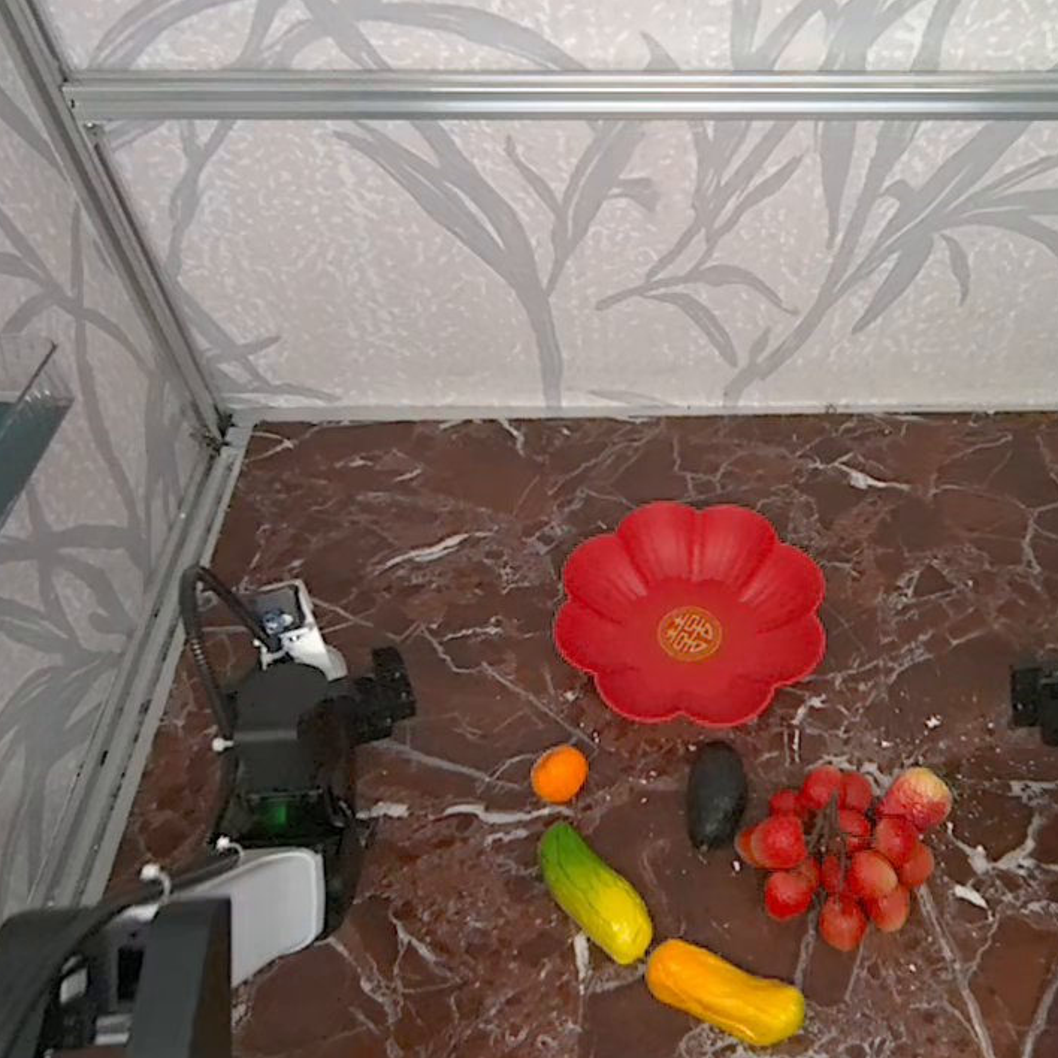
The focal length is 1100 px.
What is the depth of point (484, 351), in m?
1.217
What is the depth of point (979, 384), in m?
1.262
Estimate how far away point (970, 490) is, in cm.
118.1
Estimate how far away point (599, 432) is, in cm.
123.2
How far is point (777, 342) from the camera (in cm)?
121.7
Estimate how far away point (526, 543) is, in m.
1.128
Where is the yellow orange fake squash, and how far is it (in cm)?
(762, 1009), 80.0 cm
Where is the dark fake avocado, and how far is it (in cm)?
(718, 776), 92.6 cm
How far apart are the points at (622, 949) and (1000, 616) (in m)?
0.486
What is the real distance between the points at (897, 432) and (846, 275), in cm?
19.1
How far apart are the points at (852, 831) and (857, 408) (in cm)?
55.5
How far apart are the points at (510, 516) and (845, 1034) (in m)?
0.591
